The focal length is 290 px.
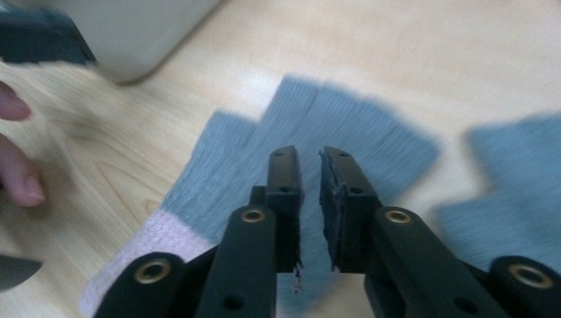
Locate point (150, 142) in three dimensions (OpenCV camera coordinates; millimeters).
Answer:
(-81, -10, 180)

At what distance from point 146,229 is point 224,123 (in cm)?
7.0

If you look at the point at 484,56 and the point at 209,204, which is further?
the point at 484,56

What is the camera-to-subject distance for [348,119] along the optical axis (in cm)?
14.7

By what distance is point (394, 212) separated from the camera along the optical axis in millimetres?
71

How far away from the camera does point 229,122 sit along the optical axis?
6.49 inches

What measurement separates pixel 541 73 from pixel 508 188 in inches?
2.97

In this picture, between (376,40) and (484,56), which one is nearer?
(484,56)

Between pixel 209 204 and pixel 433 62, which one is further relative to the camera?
pixel 433 62

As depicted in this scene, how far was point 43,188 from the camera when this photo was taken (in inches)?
7.09

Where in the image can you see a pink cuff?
(156, 245)

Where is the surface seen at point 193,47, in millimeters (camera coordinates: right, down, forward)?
(-64, -83, 214)

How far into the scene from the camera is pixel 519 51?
15.7 centimetres

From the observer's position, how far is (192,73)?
0.659 feet

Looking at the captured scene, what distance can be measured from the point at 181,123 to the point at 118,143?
4.4 centimetres

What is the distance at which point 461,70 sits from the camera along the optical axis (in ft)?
0.520

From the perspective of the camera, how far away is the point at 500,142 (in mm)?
129
